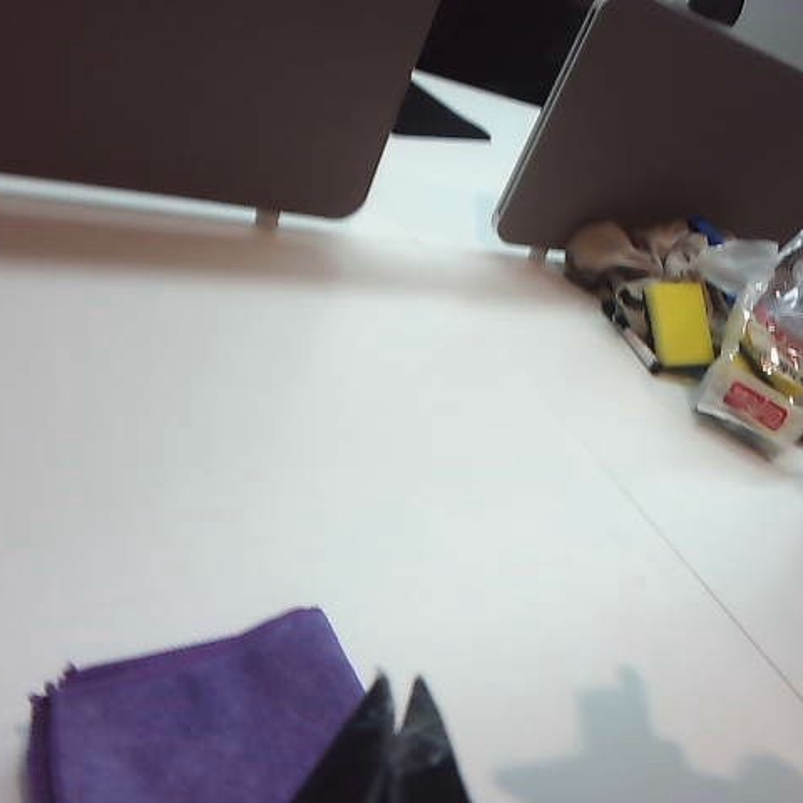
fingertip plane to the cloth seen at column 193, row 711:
187 mm
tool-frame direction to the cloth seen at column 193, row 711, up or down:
down
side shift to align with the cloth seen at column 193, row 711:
left 129 mm
